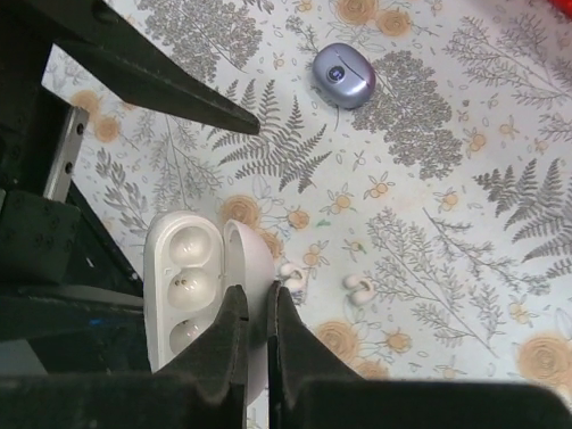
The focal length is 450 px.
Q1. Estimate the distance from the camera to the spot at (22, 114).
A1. About 17.2 cm.

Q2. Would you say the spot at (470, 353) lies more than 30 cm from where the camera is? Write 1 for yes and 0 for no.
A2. 1

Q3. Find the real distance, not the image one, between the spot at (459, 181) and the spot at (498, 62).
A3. About 11.9 cm.

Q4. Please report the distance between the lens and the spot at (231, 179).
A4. About 43.6 cm.

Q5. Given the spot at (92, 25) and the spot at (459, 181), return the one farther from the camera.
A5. The spot at (459, 181).

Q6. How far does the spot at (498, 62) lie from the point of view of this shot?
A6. About 42.3 cm.

